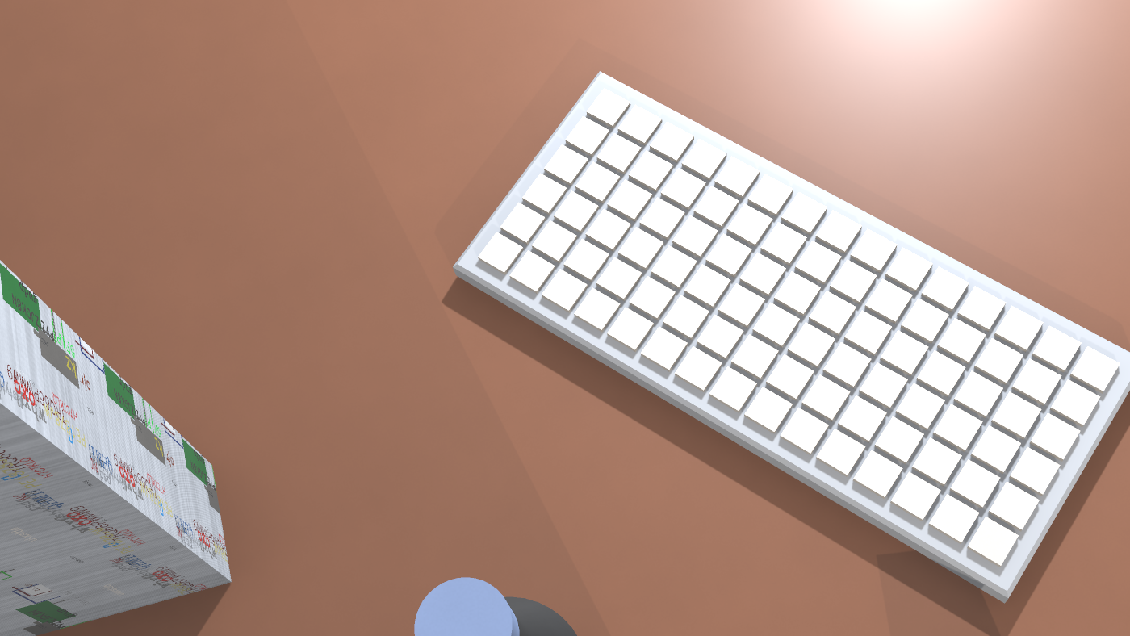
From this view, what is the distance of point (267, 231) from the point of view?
0.793 metres

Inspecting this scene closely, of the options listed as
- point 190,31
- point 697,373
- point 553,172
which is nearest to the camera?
point 697,373

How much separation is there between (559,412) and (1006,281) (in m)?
0.223

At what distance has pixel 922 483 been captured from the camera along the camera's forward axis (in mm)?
689

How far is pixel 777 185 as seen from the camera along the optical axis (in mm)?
754

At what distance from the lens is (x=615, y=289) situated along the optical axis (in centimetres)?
74.1

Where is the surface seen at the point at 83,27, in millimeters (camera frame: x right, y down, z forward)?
(-266, -160, 855)

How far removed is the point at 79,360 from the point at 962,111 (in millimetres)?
445

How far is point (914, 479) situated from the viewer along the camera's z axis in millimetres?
690

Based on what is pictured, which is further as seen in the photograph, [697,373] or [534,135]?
[534,135]

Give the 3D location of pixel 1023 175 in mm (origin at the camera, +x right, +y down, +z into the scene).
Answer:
(225, -70, 761)

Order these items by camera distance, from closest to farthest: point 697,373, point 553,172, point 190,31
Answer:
point 697,373, point 553,172, point 190,31

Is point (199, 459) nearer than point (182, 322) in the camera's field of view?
Yes

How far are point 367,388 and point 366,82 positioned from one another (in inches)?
6.83

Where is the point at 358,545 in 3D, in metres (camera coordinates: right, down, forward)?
(-0.096, 0.106, 0.723)

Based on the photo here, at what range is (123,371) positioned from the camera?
770 millimetres

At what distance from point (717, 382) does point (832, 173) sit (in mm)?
132

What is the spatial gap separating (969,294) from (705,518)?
0.530ft

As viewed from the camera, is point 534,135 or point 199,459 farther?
point 534,135

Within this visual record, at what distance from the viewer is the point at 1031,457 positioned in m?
0.689

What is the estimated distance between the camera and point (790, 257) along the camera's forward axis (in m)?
0.739

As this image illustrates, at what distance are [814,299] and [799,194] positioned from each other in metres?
0.055

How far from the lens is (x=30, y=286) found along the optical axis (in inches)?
31.29
